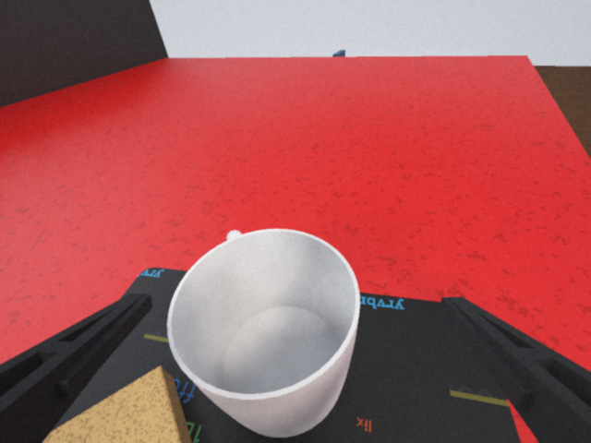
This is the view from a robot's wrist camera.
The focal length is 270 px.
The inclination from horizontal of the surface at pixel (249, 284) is 87 degrees.
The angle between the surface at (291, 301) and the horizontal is 84 degrees.
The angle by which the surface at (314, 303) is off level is 85 degrees.
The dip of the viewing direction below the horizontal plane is 41 degrees.
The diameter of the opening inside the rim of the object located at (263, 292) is 0.081 metres.
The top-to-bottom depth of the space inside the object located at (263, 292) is 0.071 metres.
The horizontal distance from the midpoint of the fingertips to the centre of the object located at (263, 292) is 0.029 metres.
